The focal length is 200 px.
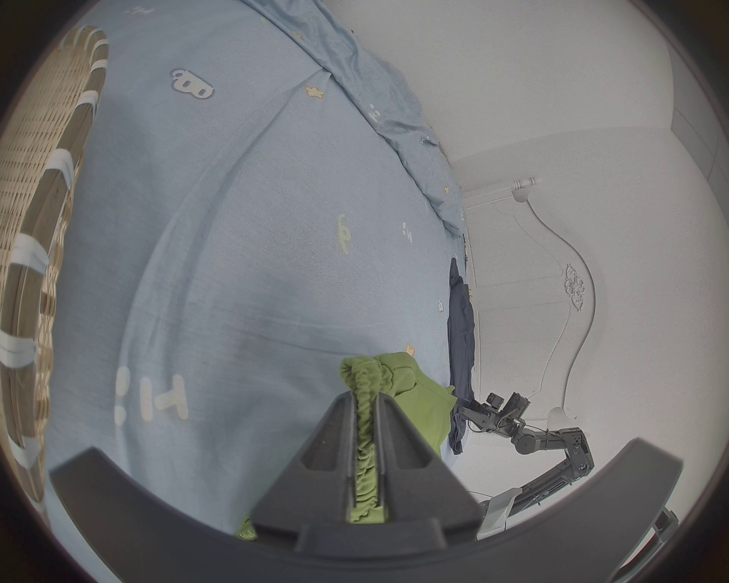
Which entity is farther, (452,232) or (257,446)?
(452,232)

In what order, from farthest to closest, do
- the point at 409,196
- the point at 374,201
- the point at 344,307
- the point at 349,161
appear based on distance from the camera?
the point at 409,196 > the point at 374,201 > the point at 349,161 > the point at 344,307

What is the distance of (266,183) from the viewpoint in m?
0.151

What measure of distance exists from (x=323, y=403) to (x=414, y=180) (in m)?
0.572

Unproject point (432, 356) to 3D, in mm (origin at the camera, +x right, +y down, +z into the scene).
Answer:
(153, 146, 417)

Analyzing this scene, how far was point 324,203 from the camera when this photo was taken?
0.208m

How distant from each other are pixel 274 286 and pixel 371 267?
146 millimetres

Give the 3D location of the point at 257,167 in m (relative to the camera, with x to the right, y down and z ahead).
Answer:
(-0.094, -0.111, 0.143)

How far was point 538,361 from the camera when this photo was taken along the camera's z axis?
68.2cm

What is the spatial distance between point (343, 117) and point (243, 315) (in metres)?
0.346

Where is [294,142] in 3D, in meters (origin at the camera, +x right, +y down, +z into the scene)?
(-0.077, -0.166, 0.179)

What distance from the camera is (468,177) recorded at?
126.1 centimetres

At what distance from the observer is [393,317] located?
11.76 inches

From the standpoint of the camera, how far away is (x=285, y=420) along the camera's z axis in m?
0.137

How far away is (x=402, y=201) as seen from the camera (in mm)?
400

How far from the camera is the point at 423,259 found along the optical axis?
45.2 centimetres

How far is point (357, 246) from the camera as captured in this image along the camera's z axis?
0.248 meters

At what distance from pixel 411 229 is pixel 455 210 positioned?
0.416 metres

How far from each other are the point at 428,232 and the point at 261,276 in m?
0.483

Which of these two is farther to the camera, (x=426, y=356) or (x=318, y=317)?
(x=426, y=356)

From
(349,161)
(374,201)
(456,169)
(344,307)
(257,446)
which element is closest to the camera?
(257,446)

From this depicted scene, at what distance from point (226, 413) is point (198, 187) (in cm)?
15.7

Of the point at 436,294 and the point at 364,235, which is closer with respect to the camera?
the point at 364,235
